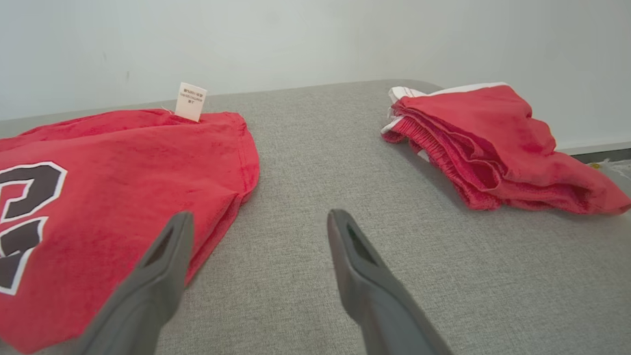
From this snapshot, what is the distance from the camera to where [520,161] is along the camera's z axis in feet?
0.809

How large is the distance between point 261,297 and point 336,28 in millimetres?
531

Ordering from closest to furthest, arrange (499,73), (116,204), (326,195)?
(116,204)
(326,195)
(499,73)

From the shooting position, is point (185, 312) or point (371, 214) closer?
point (185, 312)

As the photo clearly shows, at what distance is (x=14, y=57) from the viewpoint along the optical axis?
1.631 ft

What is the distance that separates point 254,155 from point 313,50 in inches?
15.31

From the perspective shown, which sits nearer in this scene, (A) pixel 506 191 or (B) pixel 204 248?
(B) pixel 204 248

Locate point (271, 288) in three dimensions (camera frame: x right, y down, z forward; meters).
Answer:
(-0.027, 0.068, 0.199)

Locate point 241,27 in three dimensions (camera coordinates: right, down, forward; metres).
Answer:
(-0.123, -0.249, 0.568)

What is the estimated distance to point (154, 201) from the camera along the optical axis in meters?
0.200

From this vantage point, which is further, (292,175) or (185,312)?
(292,175)

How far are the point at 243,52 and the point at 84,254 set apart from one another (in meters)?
0.505

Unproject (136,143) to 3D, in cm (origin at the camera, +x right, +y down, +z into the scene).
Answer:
(-12.1, -2.4, 21.7)

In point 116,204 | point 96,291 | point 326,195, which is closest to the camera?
point 96,291

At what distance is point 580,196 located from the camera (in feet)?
0.861

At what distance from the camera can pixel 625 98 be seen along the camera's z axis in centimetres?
83.6

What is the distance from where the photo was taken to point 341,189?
27.7cm

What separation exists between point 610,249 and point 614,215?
43 millimetres

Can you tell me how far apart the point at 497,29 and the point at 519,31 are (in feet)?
0.151

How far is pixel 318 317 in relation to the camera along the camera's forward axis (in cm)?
18.8

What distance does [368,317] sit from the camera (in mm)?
79

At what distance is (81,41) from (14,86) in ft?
0.483

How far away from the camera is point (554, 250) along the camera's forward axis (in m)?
0.241
